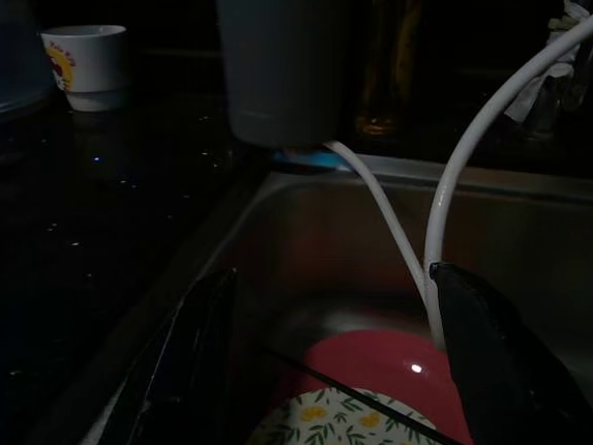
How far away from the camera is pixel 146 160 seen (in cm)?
37.0

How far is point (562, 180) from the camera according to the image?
14.85 inches

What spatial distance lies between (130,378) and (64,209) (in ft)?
0.873

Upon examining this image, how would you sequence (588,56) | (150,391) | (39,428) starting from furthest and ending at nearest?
1. (588,56)
2. (39,428)
3. (150,391)

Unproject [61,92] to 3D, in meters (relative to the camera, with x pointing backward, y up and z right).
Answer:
(-0.512, 0.160, -0.288)

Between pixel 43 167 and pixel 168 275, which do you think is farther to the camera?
pixel 43 167

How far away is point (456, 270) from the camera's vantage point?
100 millimetres

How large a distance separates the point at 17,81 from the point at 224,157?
0.271 metres

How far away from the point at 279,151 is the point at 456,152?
0.632ft

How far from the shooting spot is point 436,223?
0.256 metres

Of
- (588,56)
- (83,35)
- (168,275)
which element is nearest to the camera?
(168,275)

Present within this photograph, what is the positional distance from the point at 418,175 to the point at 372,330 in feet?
0.578

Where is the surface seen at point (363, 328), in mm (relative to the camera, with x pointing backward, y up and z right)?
(-458, -116, 74)

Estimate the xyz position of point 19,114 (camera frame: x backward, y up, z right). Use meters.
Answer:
(-0.458, 0.119, -0.304)

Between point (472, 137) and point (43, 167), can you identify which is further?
point (43, 167)

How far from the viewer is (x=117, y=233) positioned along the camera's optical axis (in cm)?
27.4

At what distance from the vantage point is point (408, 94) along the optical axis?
1.350 ft

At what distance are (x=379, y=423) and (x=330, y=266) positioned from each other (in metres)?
0.155

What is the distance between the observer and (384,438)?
1.186 feet

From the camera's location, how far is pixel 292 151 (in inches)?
16.14

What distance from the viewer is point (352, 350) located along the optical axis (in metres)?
0.437

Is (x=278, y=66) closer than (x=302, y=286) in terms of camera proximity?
Yes

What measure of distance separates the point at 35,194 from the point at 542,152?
1.427ft
